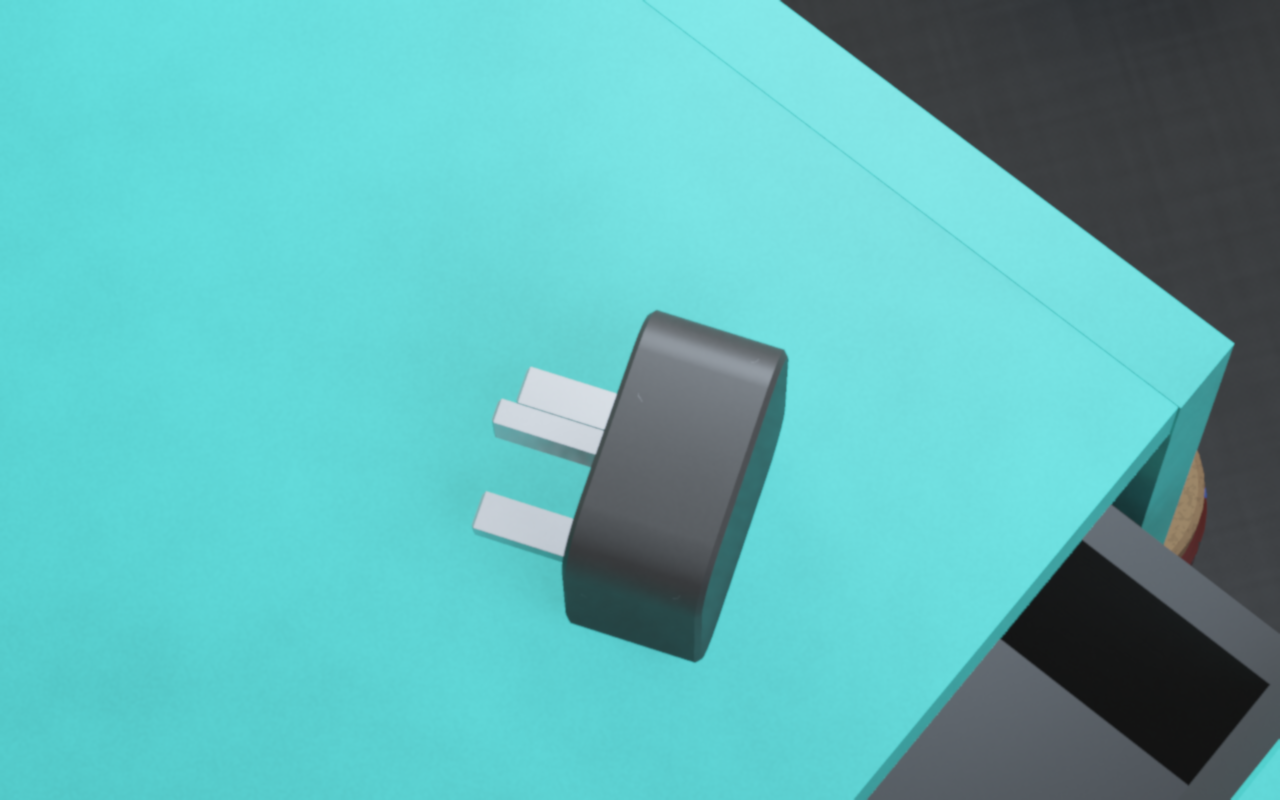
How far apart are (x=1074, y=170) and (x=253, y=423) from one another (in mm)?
756

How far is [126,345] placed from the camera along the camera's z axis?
2.523 feet

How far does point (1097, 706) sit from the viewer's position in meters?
0.875

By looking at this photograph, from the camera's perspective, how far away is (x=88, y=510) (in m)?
0.760

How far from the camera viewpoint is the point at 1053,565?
0.763 meters

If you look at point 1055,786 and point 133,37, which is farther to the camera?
point 1055,786

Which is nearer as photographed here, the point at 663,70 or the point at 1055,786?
the point at 663,70

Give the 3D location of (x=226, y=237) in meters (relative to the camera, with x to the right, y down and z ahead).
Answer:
(-0.068, -0.027, 0.775)

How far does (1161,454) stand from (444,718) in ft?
0.435

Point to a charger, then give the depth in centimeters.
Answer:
(650, 480), 71.4 centimeters

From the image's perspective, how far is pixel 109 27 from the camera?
0.786m

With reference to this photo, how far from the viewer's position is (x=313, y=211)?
0.776 metres

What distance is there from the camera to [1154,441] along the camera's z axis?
30.22 inches

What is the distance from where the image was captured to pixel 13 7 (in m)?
0.788

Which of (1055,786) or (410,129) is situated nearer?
(410,129)

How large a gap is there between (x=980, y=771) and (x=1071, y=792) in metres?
0.017

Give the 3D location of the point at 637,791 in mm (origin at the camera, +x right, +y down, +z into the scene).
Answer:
(0, 62, 745)

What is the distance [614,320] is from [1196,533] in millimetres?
568
